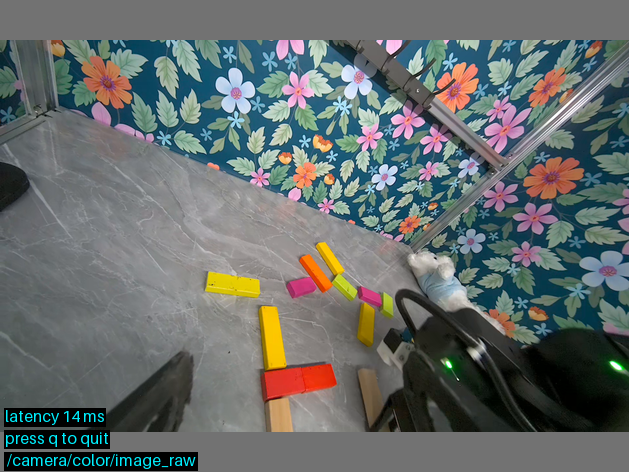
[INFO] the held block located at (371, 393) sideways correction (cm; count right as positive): 11
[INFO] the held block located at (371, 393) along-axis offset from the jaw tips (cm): 15
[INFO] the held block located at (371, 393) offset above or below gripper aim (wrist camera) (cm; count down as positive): 29
